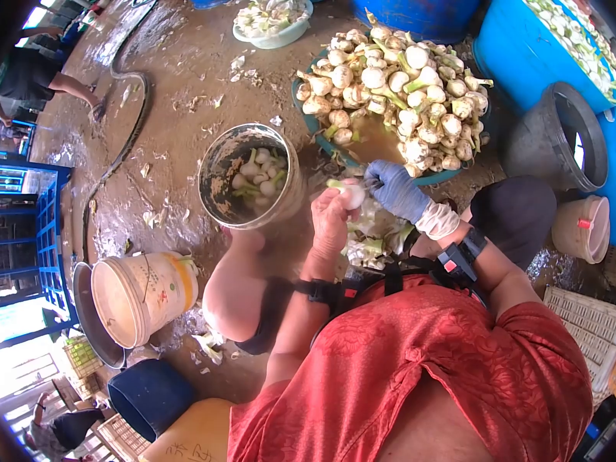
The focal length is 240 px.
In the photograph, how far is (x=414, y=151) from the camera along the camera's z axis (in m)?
0.46

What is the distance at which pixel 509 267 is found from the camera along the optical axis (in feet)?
0.85

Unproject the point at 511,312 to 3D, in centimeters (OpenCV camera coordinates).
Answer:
(24.4, 9.8, 19.1)

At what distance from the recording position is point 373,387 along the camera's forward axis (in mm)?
176

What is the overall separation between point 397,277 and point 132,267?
0.68 m

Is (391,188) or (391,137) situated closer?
(391,188)

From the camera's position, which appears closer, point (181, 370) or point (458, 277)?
point (458, 277)

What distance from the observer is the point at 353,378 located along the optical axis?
195 mm

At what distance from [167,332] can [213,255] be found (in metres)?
0.49

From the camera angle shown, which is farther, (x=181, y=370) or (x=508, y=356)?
(x=181, y=370)

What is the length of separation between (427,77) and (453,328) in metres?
0.49

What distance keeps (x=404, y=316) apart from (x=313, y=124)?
521 mm

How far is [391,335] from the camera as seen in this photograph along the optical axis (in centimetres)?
22.8

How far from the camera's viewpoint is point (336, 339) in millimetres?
260

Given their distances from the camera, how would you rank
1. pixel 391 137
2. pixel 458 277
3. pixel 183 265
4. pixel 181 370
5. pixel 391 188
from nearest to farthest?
pixel 458 277
pixel 391 188
pixel 391 137
pixel 183 265
pixel 181 370

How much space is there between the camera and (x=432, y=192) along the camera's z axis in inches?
26.11

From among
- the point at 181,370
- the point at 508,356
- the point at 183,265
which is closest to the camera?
the point at 508,356

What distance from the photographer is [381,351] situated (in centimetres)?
21.3

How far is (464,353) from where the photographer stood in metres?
0.16

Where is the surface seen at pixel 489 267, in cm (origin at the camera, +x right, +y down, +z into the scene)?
(26.9, 5.3, 27.1)

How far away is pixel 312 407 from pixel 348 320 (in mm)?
125

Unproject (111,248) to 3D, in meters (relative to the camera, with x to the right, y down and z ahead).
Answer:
(-1.032, 0.085, 0.915)

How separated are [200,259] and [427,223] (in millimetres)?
778
